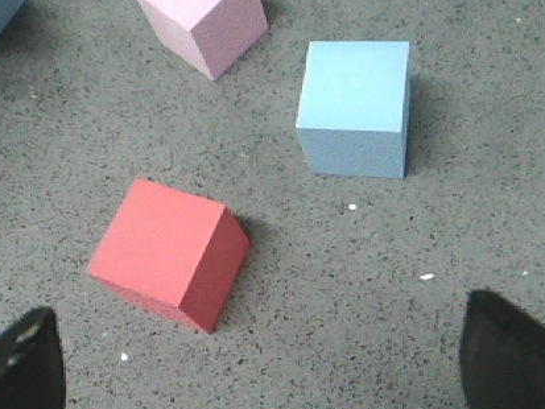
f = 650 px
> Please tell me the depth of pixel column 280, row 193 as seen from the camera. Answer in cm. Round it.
Its depth is about 42 cm.
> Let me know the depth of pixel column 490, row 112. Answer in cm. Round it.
42 cm from the camera.
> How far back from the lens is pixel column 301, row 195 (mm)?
I'd say 417 mm.
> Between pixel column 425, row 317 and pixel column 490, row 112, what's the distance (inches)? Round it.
Just about 5 in.
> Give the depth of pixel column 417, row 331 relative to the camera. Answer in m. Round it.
Depth: 0.37 m.
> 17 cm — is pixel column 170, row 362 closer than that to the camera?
no
